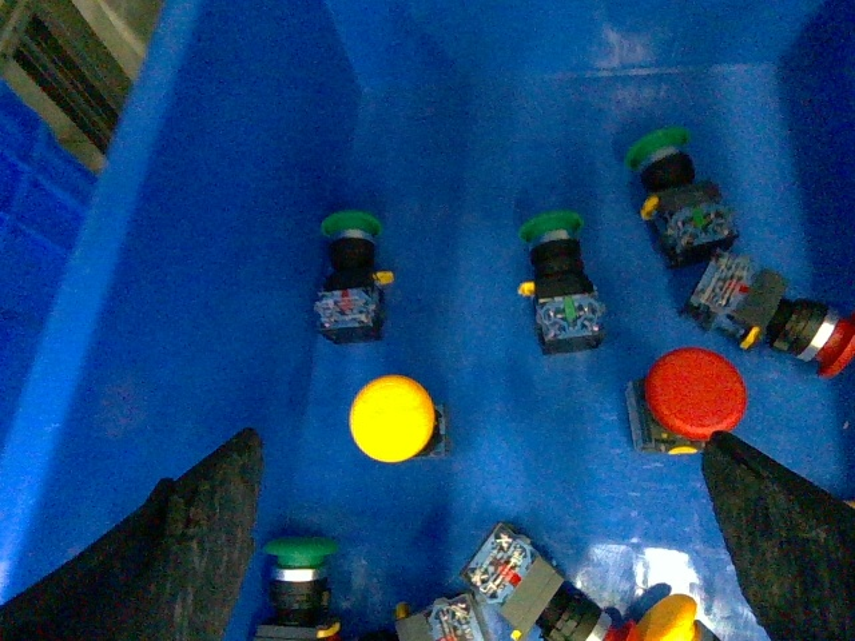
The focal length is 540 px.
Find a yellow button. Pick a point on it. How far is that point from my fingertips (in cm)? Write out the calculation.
Where the fingertips would meet: at (474, 439), depth: about 10.2 cm
Yellow button: at (394, 418), depth: about 22.8 cm
Ahead = object depth - fingertip depth = 22.8 - 10.2 = 12.6 cm
Right of the fingertips: about -2.3 cm
Down from the fingertips: about 1.8 cm
Total distance = sqrt(ahead^2 + right^2 + down^2) = sqrt(12.6^2 + (-2.3)^2 + 1.8^2) = 12.9 cm
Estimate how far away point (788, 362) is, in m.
0.276
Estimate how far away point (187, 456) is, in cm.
21.0
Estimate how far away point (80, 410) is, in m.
0.162
